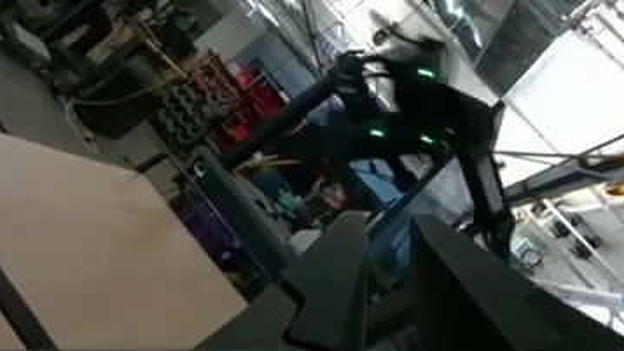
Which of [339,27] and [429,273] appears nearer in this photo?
[429,273]

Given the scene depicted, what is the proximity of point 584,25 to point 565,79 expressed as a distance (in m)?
0.390

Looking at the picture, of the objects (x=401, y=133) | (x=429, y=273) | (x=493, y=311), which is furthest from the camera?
(x=401, y=133)

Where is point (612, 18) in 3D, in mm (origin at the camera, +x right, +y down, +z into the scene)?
(1200, -626, 2157)

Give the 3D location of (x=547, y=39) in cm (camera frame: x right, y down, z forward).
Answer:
(94.7, -54.6, 219.2)

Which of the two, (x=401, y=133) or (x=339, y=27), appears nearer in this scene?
(x=401, y=133)

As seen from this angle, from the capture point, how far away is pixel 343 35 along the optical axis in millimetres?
3570

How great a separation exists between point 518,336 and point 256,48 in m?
3.605

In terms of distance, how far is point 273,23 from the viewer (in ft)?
11.707

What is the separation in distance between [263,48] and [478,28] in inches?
56.47

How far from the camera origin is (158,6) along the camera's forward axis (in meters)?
3.313

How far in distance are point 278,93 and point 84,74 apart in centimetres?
112.5

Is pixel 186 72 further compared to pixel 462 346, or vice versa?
pixel 186 72

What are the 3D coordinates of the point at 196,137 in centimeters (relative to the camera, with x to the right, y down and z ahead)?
(-65.7, -22.4, 327.4)

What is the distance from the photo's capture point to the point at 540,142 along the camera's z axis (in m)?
3.175

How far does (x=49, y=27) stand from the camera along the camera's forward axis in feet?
10.421

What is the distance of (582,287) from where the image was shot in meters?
3.383

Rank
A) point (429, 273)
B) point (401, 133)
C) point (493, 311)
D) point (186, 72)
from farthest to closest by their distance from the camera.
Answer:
point (186, 72) → point (401, 133) → point (429, 273) → point (493, 311)

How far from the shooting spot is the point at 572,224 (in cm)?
325.8

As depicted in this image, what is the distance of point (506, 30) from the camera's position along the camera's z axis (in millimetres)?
2395

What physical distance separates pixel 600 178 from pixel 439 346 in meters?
2.393

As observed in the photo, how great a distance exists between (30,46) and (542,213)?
118.35 inches

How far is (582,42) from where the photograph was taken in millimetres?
2379
